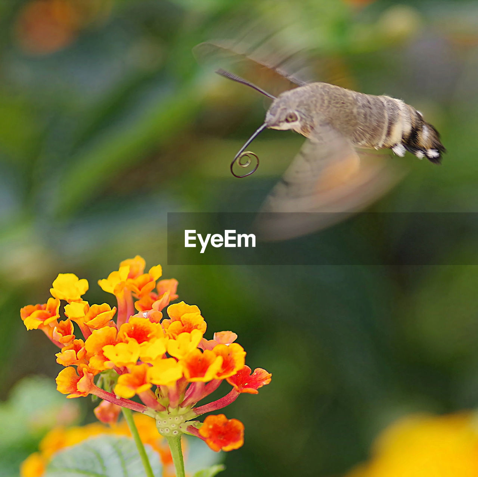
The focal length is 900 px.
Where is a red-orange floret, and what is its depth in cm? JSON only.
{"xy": [222, 433], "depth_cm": 14.4}
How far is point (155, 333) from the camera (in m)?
0.14
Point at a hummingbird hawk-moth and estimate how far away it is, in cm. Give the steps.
Position in the image: (332, 149)
Edges: (230, 168), (435, 130)
Span in the image = sqrt((435 - 230)^2 + (168 - 130)^2) = 208 px
Actual span ≈ 4.2 cm
Depth = focal length * actual span / span in the image = 900 * 4.2 / 208 = 18.2 cm
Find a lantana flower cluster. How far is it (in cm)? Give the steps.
Position in the image: (145, 353)
Edges: (28, 305), (242, 426)
Span in the image = sqrt((242 - 28)^2 + (426 - 305)^2) = 246 px
Actual span ≈ 4.0 cm
Depth = focal length * actual span / span in the image = 900 * 4.0 / 246 = 14.6 cm
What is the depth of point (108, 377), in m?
0.15
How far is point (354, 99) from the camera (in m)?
0.19
